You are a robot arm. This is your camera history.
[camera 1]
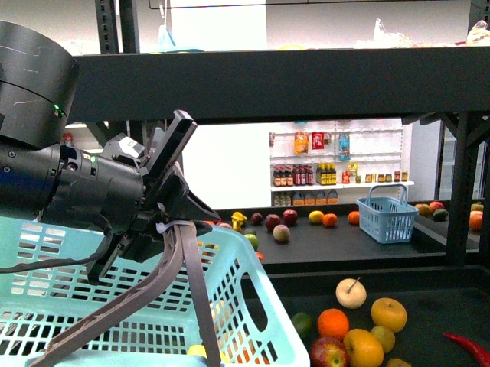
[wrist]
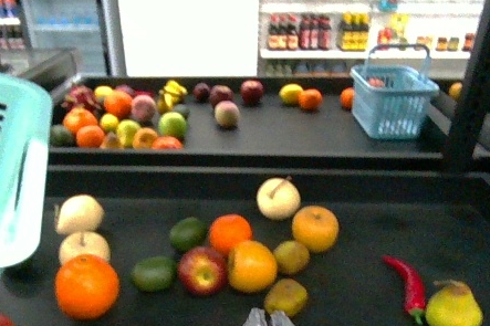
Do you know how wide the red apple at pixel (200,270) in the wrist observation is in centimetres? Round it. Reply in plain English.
Best guess: 8 centimeters.
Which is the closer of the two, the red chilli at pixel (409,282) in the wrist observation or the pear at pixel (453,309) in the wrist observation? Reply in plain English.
The pear sits closer.
